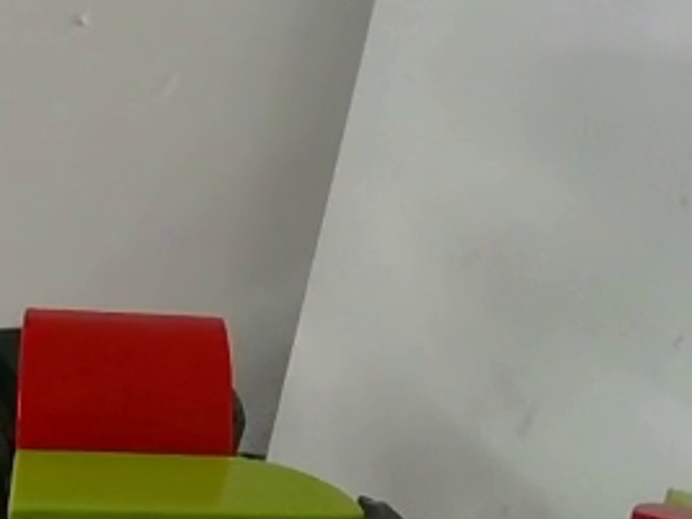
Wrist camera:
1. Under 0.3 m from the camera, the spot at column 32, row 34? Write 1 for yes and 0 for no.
0
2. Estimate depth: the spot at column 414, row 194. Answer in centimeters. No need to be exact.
53 cm from the camera.
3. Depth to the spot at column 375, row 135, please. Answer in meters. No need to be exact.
Approximately 0.60 m.
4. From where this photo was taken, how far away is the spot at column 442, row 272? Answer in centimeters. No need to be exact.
Approximately 49 cm.
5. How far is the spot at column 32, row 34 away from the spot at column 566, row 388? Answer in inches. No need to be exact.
~17 in
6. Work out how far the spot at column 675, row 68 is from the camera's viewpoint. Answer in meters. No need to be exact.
Somewhere near 0.36 m.
